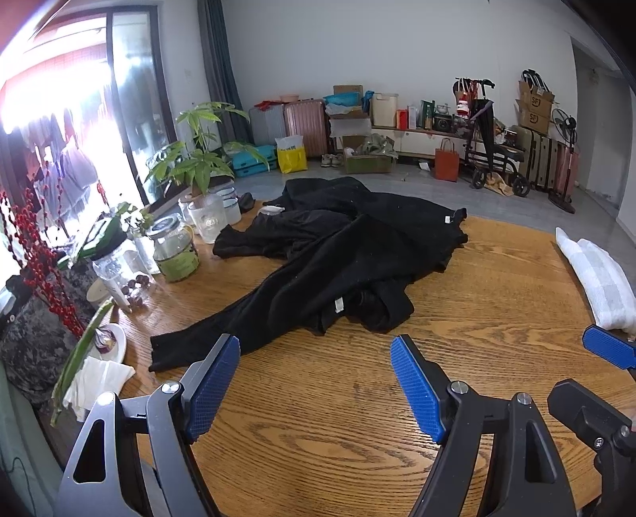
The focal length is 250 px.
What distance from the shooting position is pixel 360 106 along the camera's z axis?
172.5cm

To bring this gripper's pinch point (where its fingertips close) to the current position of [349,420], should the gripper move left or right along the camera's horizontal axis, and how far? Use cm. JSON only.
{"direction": "right", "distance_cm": 3.8}

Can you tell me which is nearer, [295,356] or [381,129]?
[295,356]

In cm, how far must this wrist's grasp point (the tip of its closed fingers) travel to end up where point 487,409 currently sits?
9.4

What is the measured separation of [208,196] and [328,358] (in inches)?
17.94

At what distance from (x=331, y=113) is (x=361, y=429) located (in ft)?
6.931

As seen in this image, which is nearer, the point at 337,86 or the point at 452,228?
the point at 452,228

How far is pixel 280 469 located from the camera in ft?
0.654

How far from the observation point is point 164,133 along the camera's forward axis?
1.693m

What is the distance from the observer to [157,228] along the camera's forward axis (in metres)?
0.426

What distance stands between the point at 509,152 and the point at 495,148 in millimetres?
150

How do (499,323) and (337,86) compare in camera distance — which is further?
(337,86)

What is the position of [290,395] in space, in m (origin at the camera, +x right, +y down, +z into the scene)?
(-0.030, 0.150, 0.272)

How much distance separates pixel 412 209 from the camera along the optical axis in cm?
48.7

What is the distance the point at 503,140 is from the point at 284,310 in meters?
2.611

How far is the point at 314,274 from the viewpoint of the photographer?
351mm

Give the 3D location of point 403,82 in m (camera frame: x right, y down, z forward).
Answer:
(0.835, -1.796, 1.702)

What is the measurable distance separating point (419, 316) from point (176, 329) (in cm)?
39.1

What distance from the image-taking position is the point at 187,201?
51.8 cm

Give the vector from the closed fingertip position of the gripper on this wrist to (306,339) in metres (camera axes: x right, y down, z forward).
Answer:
(-0.012, 0.057, 0.199)

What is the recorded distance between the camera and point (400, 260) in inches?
14.49

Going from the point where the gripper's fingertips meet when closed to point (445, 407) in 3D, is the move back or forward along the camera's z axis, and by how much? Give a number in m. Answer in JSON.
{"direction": "back", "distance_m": 0.067}

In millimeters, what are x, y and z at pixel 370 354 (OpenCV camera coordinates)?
(72, 108, 304)

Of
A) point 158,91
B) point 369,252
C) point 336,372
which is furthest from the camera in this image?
point 158,91

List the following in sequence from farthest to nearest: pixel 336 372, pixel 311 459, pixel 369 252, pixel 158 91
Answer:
pixel 158 91 > pixel 369 252 > pixel 336 372 > pixel 311 459

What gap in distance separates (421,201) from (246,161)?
80.96 inches

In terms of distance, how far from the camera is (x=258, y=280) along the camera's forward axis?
1.420ft
